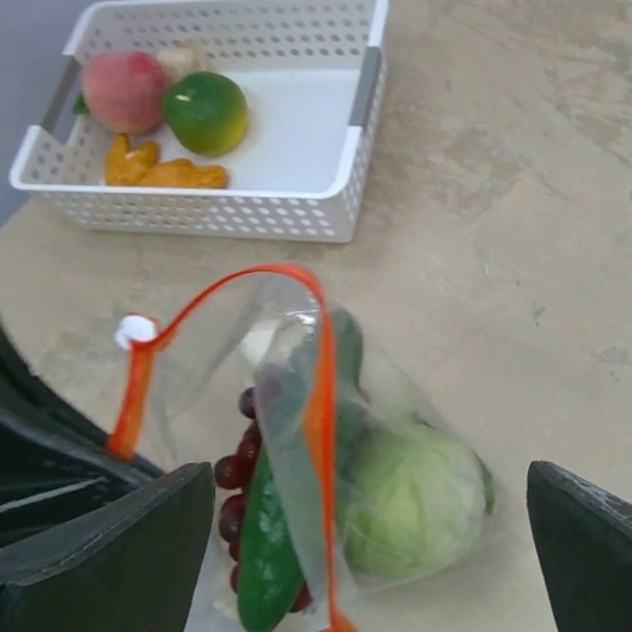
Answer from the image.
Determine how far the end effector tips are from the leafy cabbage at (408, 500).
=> 19.9 centimeters
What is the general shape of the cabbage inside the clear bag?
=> The cabbage is roughly round.
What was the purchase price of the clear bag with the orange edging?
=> The price of the bag cannot be determined from the photo.
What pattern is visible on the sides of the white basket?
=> The sides of the basket have rows of small holes.
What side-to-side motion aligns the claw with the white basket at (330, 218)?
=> Left by 2.9 centimeters
